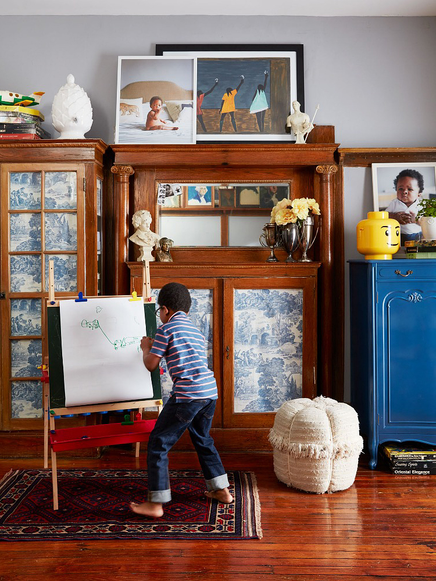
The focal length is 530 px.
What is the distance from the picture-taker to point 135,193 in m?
3.85

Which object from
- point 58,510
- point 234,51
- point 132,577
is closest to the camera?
point 132,577

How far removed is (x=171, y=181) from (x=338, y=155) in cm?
121

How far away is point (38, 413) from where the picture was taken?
11.7 feet

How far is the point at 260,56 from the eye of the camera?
3.79 m

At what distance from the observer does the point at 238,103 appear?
12.4ft

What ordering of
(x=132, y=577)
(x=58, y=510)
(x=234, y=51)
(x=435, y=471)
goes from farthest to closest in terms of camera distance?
(x=234, y=51)
(x=435, y=471)
(x=58, y=510)
(x=132, y=577)

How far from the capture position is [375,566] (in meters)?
2.21

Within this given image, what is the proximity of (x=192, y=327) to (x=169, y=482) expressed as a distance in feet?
2.75

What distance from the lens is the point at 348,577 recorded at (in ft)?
7.01

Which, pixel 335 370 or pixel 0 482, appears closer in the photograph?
pixel 0 482

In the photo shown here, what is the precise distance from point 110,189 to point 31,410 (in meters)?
1.63

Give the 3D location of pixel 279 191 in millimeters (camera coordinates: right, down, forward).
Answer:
(446, -713, 3840)

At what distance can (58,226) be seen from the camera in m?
3.53

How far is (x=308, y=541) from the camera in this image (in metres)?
2.41

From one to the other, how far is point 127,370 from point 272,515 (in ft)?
3.61

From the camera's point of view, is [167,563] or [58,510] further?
[58,510]

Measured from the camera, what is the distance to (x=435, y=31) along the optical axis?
12.6 feet

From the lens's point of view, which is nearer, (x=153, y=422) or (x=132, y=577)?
(x=132, y=577)

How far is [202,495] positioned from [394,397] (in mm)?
1332

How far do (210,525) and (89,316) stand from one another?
1283 millimetres

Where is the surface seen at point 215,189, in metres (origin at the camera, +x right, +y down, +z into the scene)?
(-0.01, -0.72, 3.81)

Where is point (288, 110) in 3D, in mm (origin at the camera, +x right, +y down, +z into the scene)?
(497, -1280, 3785)
